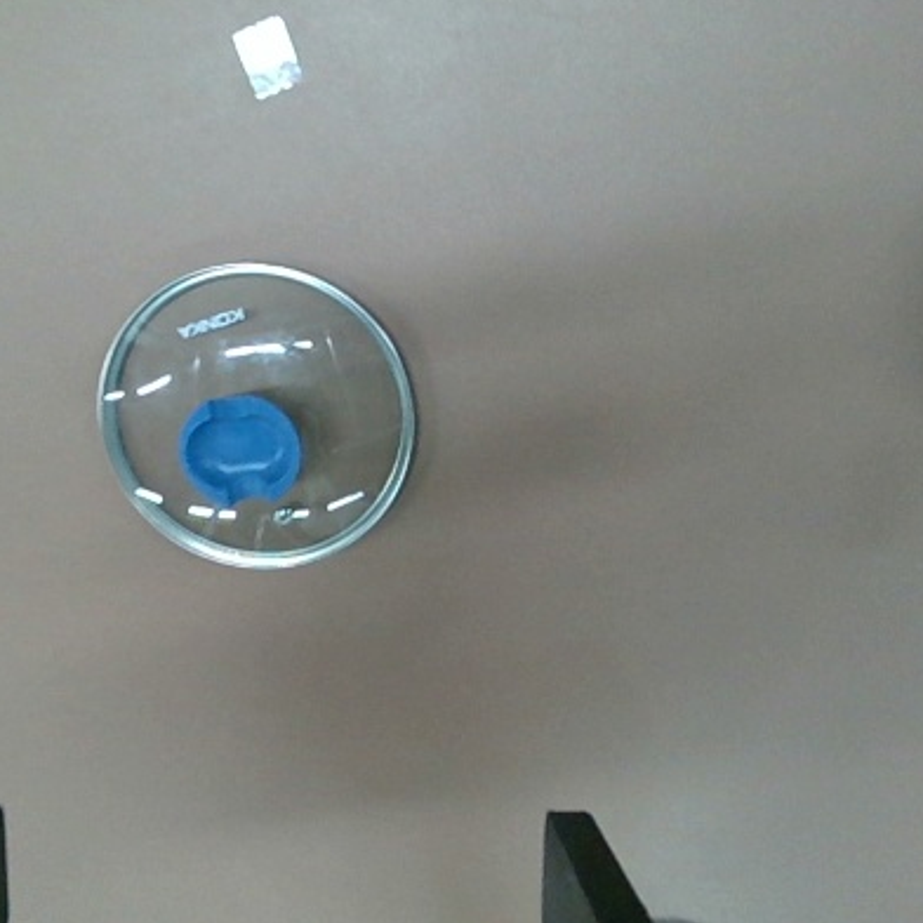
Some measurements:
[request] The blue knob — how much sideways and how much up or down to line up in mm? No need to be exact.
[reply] 38 millimetres to the left and 56 millimetres up
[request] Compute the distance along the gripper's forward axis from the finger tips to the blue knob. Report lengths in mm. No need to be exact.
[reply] 291 millimetres
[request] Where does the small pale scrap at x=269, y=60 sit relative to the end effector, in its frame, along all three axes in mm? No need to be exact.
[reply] 22 millimetres to the left, 238 millimetres up and 288 millimetres forward
